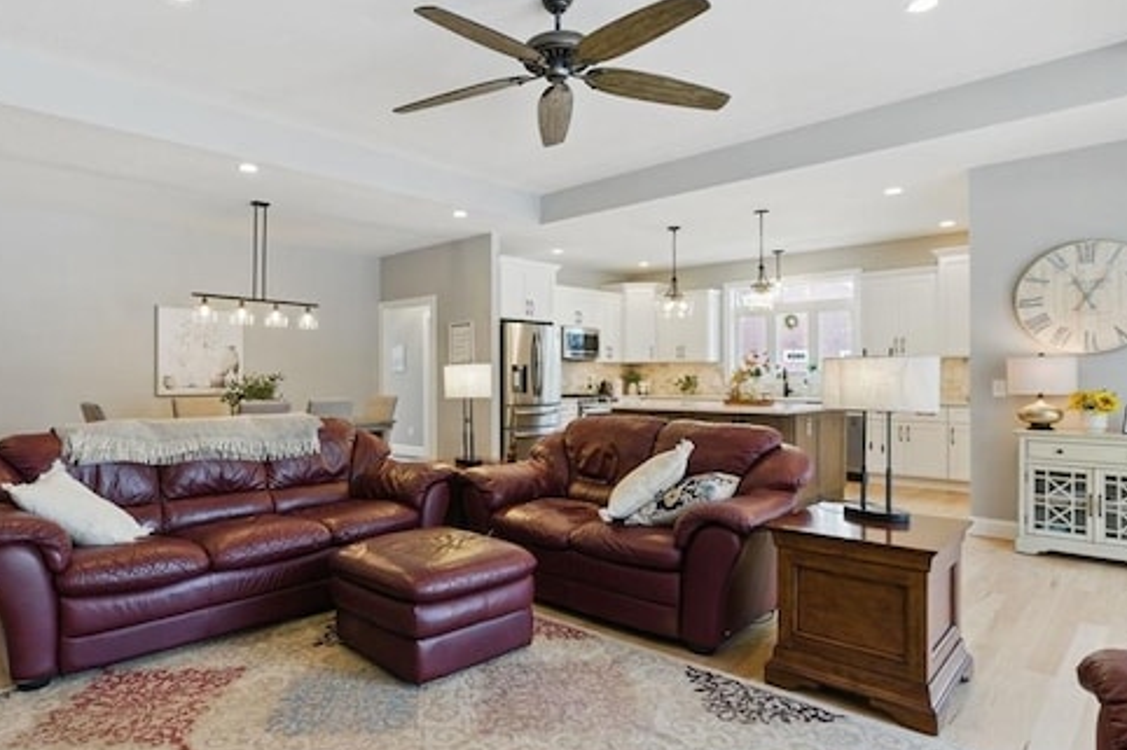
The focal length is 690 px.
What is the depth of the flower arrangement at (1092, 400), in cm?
436.9
